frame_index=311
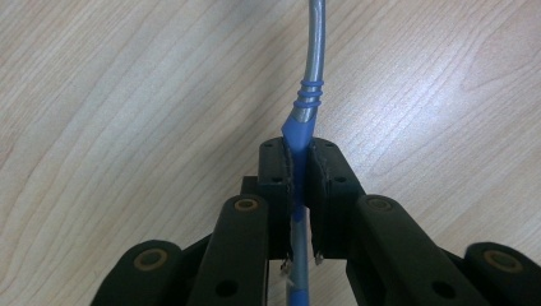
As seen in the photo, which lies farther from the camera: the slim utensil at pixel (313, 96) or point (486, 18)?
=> Point (486, 18).
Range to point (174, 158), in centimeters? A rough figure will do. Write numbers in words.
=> Thirteen centimetres.
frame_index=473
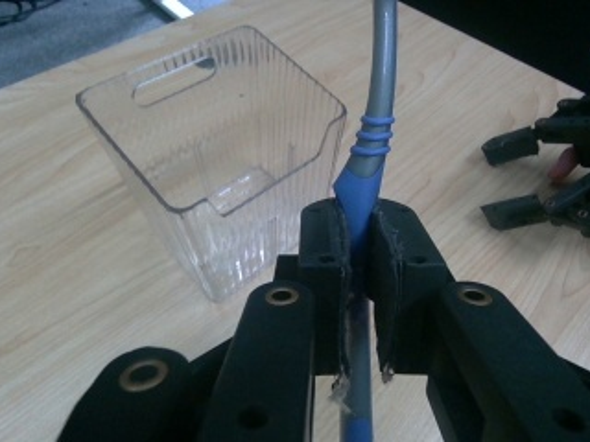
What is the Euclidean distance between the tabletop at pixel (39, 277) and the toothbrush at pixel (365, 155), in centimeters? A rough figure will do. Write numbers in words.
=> Twenty-six centimetres.
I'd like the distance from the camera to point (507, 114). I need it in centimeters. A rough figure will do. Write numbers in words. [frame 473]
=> Thirty-eight centimetres.
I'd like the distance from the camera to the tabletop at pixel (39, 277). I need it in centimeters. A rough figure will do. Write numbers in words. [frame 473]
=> Twenty-seven centimetres.
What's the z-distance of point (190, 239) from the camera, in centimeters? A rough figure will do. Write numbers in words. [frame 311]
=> Fourteen centimetres.
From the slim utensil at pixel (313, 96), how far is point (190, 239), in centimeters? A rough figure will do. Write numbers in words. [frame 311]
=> Ten centimetres.
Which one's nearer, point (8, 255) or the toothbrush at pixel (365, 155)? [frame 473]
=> The toothbrush at pixel (365, 155).
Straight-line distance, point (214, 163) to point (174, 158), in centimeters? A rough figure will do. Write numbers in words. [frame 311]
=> Two centimetres.
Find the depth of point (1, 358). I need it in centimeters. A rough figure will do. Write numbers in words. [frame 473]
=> Twenty-four centimetres.
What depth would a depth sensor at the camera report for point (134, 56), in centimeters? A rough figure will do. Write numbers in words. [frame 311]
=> Thirteen centimetres.
